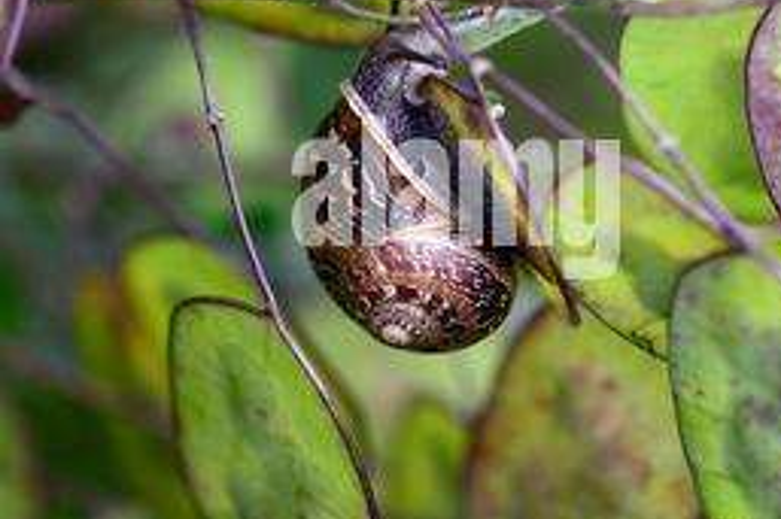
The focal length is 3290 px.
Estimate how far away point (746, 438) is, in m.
0.31
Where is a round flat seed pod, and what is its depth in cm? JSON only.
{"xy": [578, 490], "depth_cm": 37.8}
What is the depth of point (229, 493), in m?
0.35
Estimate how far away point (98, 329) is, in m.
0.44
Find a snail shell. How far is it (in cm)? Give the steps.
Location: (417, 232)
Edges: (369, 53), (439, 350)
Size in the image = √((439 − 369)² + (350 − 53)²) = 305 px
Real size ≈ 3.0 cm
Distance = focal length × real size / size in the image = 3290 × 3.0 / 305 = 32.4 cm
